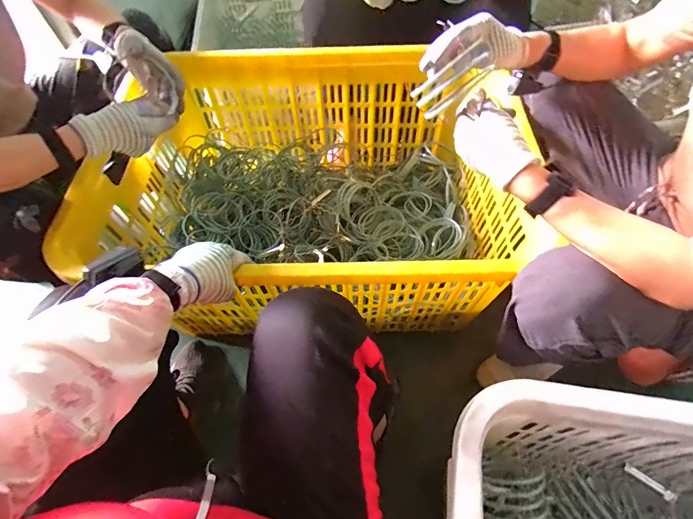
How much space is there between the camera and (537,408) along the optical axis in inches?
17.99

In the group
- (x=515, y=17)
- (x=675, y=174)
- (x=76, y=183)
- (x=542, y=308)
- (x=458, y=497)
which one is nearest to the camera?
(x=458, y=497)

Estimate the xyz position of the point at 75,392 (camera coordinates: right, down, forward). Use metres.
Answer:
(-0.238, 0.117, 0.330)

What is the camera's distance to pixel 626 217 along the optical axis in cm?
43.7

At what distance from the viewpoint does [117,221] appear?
752 millimetres

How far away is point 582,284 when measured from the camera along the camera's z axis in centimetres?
44.2

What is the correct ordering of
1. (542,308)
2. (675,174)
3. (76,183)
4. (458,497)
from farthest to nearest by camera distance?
(76,183) > (675,174) > (542,308) > (458,497)

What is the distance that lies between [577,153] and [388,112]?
0.442 meters

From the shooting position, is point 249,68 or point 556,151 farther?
point 249,68

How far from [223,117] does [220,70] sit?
0.136 metres

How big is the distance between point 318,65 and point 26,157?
614mm

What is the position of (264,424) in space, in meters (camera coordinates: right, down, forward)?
(-0.090, 0.182, 0.414)

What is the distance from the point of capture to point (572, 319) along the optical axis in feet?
1.498

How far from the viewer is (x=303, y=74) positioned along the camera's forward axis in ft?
2.970

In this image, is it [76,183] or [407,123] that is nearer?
[76,183]

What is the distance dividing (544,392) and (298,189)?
31.16 inches

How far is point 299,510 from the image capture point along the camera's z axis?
0.398 meters

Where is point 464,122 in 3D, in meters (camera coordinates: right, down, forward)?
(0.162, -0.187, 0.514)

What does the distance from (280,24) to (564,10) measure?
1043 millimetres

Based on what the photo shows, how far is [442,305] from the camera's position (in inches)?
28.55

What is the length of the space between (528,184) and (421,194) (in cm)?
49.7

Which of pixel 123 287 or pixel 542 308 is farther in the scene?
pixel 542 308

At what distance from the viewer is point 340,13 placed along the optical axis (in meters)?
0.874
